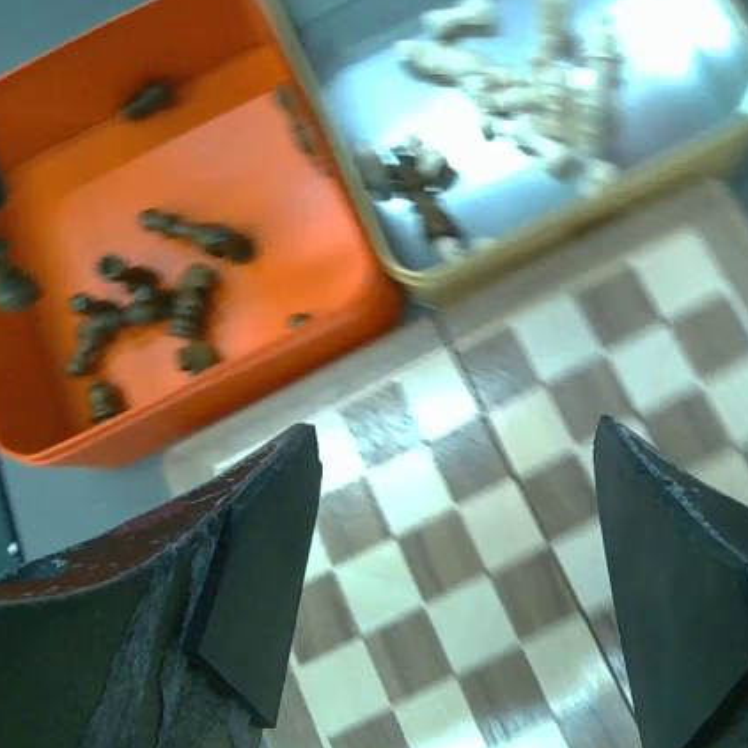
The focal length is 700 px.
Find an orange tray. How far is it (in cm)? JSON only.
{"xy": [217, 158], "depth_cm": 36.9}
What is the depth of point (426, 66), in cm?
35.2
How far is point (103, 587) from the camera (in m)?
0.066
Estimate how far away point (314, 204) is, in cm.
35.7
